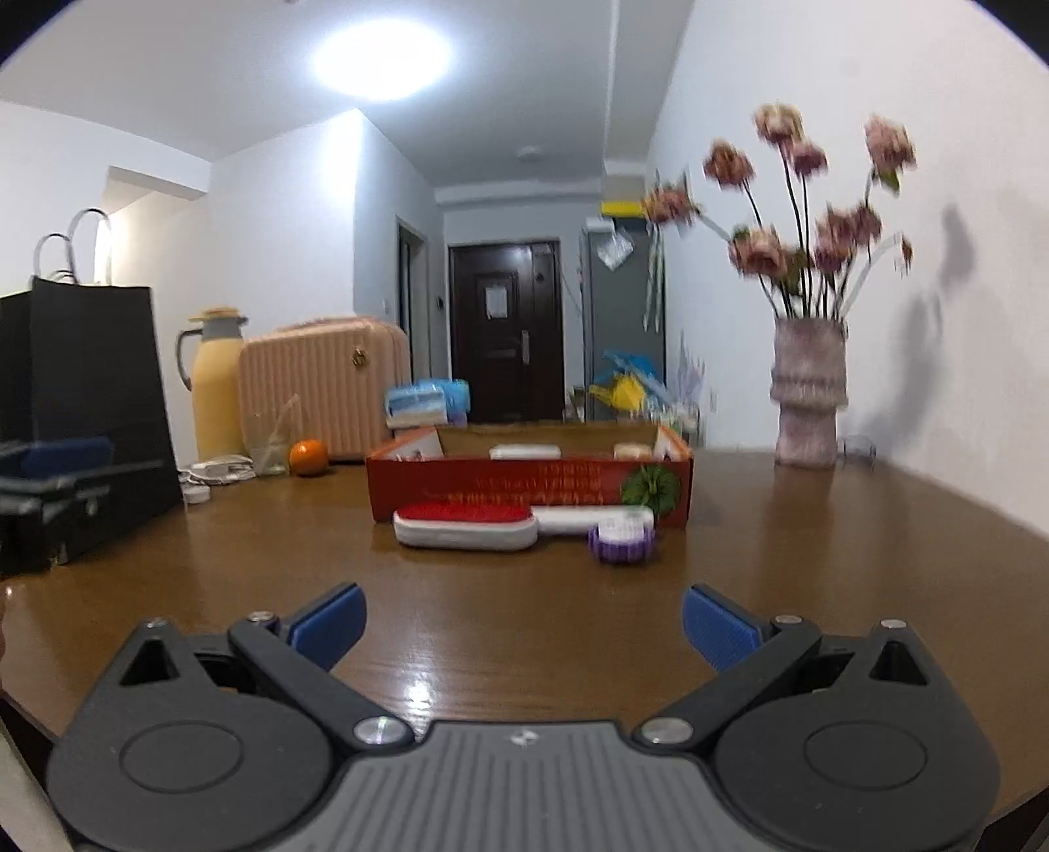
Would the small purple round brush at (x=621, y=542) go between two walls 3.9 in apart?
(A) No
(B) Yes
B

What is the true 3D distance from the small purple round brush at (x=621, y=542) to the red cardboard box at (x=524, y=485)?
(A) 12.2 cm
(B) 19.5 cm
A

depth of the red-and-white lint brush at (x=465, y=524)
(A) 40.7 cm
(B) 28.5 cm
A

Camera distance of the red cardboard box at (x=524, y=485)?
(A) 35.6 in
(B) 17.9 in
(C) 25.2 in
B

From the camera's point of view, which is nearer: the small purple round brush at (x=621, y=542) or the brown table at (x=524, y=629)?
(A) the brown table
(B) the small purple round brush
A

